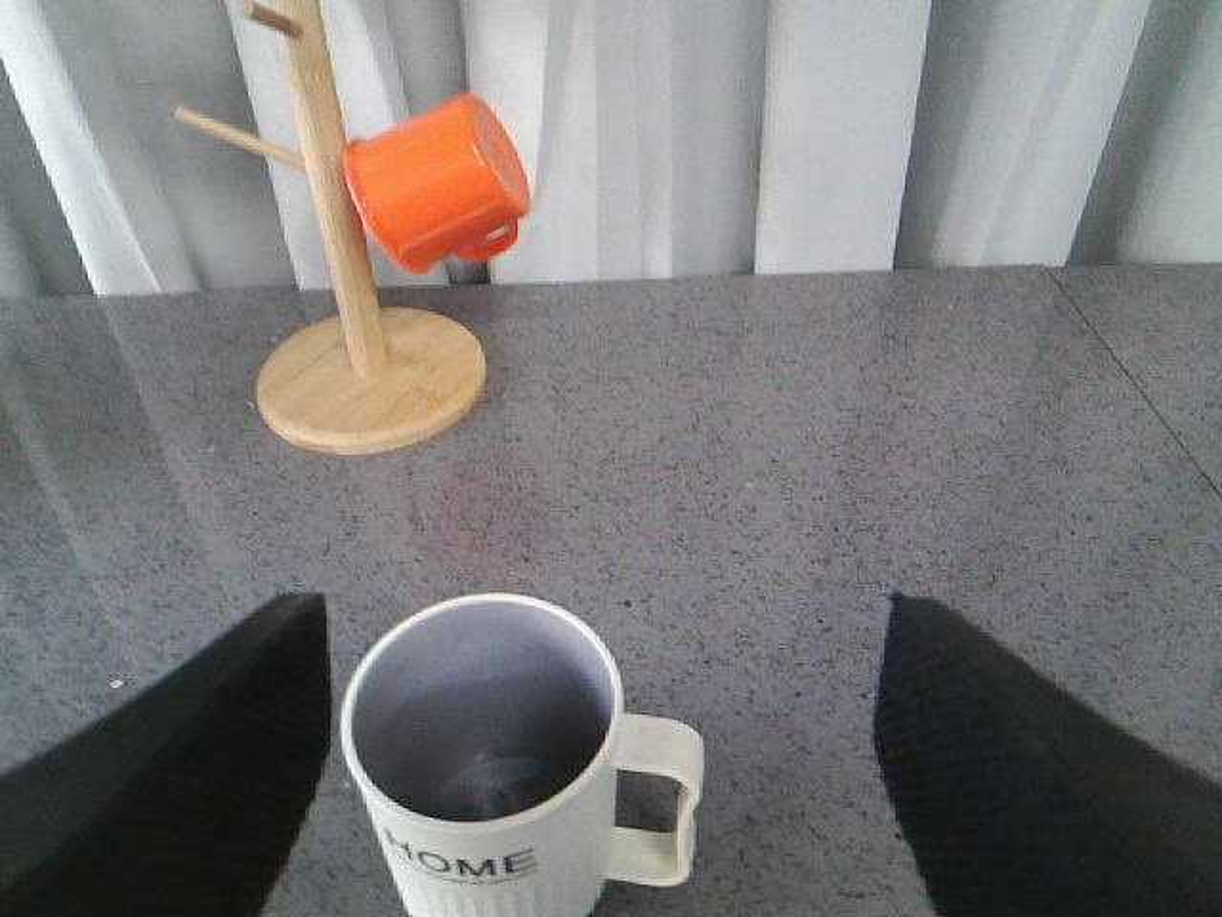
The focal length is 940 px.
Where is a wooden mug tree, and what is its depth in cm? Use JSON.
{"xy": [371, 381], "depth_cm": 54.7}
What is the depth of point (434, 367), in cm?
55.6
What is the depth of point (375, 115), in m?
0.570
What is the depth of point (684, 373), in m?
0.566
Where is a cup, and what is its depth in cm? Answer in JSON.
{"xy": [489, 734], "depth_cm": 35.9}
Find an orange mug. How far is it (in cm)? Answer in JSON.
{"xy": [440, 190], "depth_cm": 45.5}
